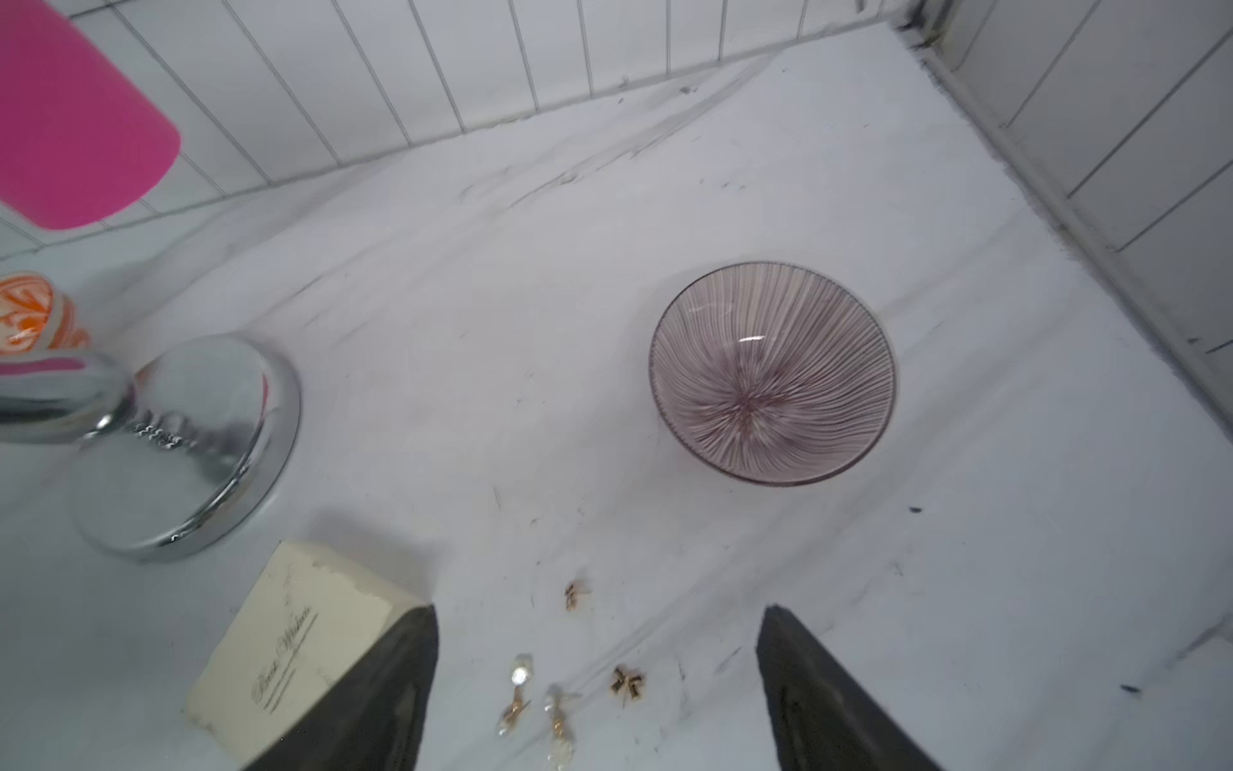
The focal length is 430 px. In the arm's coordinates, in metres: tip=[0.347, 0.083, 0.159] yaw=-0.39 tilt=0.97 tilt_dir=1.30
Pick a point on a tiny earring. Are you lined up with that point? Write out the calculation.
Tiny earring: at (520, 673)
Going straight down, the gripper lands at: (649, 634)
Offset right in the picture ≈ -0.067 m
Offset up in the picture ≈ -0.018 m
Picture right, in the arm's axes = (cos(yaw), sin(yaw)) = (cos(-0.39), sin(-0.39)) = (0.925, -0.380)
Picture up, in the arm's axes = (-sin(yaw), cos(yaw)) = (0.380, 0.925)
Move = offset right × picture right + offset up × picture up = -0.067 × (0.925, -0.380) + (-0.018) × (0.380, 0.925) = (-0.069, 0.009) m
Target = tip + move = (0.347, 0.083) + (-0.069, 0.009) = (0.278, 0.092) m
Length of the move = √((-0.069)² + 0.009²) = 0.070 m
Lined up (within 0.02 m)? 0.070 ≥ 0.02, so no
